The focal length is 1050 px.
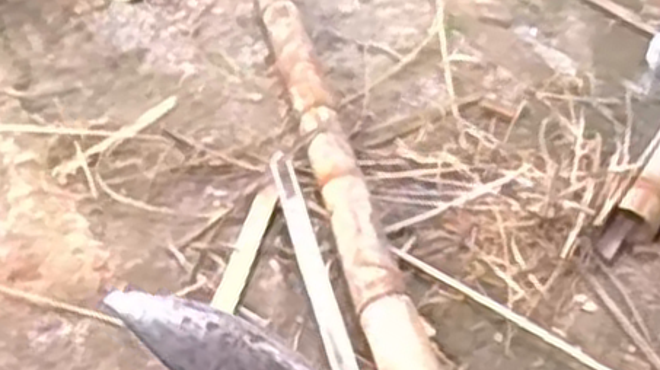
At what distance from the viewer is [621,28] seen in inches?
72.79

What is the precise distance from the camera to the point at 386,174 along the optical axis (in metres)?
1.482

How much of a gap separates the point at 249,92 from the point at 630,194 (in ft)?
1.926

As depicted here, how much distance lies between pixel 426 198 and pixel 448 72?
0.329 meters

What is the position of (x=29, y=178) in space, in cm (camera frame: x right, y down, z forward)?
(-39.1, -0.9, 136.5)

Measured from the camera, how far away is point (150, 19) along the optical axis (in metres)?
1.884

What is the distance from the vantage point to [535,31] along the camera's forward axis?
5.941 ft

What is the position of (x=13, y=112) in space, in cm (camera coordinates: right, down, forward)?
(-45.7, -10.4, 151.2)

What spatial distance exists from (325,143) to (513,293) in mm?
326

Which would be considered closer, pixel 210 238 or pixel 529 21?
pixel 210 238

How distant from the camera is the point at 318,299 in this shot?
1.197 m

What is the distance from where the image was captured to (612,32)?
1842 millimetres

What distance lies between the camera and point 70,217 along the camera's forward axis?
130.7 centimetres

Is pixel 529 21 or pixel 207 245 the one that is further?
pixel 529 21

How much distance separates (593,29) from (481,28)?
8.43 inches

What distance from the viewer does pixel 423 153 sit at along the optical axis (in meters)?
1.516

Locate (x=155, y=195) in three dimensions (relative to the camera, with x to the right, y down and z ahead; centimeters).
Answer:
(-22.6, 1.4, 135.9)

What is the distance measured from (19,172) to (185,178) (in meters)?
0.219

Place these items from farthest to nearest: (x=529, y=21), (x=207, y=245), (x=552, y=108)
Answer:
1. (x=529, y=21)
2. (x=552, y=108)
3. (x=207, y=245)

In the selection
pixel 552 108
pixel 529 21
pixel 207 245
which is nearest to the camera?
pixel 207 245

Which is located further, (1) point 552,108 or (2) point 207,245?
(1) point 552,108

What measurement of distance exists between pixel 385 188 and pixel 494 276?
0.789 feet

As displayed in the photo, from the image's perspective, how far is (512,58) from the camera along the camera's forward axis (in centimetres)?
174.1
